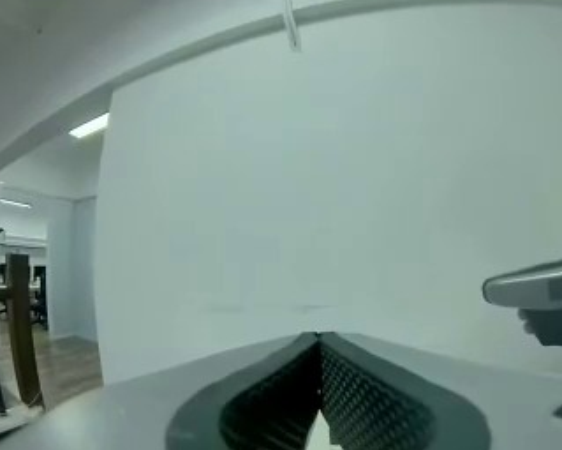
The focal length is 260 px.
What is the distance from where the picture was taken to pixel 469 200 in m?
0.69

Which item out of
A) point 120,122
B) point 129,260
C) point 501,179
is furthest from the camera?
point 120,122

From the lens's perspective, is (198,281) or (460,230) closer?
(460,230)

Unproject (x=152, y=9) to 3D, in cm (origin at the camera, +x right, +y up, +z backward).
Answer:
(-83.5, 130.1, -128.9)

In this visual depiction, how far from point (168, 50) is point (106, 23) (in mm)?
1001

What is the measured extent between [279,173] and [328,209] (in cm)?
21.5

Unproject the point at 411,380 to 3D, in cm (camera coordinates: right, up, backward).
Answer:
(3.5, -4.4, -6.4)

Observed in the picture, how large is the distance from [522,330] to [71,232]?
5.80m

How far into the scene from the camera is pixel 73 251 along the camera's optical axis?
4.20 m

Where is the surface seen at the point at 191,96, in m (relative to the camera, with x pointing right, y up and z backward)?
(-0.412, 0.566, -1.093)

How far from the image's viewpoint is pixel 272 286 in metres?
0.87

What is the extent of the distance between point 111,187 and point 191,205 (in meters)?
0.52

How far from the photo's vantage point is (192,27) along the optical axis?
1095 millimetres

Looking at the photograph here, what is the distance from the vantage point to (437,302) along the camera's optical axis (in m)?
0.69

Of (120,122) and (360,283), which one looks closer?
(360,283)

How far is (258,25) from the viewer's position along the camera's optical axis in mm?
985

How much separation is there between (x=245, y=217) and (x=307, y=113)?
16.97 inches

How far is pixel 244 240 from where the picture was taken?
3.026 feet

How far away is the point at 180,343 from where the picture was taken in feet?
3.19

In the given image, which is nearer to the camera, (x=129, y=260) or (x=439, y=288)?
(x=439, y=288)

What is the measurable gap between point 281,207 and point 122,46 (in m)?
1.45

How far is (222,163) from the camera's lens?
0.99m

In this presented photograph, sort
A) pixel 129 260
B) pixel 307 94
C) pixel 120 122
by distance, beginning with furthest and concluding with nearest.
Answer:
pixel 120 122 → pixel 129 260 → pixel 307 94
